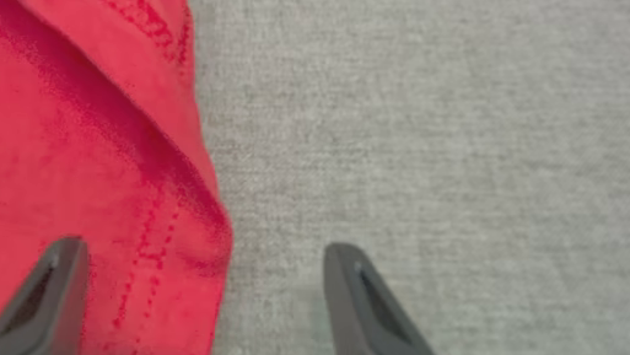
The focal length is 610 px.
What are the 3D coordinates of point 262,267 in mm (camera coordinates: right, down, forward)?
(-10, 17, 117)

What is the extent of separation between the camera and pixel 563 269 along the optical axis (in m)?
0.13

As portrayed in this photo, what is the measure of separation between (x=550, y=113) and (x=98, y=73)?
0.10 m

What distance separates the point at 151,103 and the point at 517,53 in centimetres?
9.9

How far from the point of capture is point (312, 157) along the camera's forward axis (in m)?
0.14

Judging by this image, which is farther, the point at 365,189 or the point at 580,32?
the point at 580,32

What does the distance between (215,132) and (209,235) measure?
0.03 m

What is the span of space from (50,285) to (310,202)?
58 mm

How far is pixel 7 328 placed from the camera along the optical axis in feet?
0.25

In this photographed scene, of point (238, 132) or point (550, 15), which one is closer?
point (238, 132)

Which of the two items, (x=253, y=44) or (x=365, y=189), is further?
(x=253, y=44)

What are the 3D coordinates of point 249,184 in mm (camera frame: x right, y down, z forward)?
(-14, 1, 128)

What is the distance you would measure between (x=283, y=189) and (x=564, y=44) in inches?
3.48

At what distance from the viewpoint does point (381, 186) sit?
0.435ft

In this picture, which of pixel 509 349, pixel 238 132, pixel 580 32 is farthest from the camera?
pixel 580 32

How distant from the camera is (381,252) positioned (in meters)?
0.12

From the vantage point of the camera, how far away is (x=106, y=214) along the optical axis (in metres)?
0.11

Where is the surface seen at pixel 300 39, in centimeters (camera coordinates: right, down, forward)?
(-0.4, -3.5, 15.9)

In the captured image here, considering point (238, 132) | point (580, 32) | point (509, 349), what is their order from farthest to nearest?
point (580, 32)
point (238, 132)
point (509, 349)

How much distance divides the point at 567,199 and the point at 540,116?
0.02 metres

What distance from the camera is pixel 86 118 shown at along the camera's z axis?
11.9cm

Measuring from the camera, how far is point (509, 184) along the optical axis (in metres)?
0.14

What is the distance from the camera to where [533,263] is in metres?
0.13
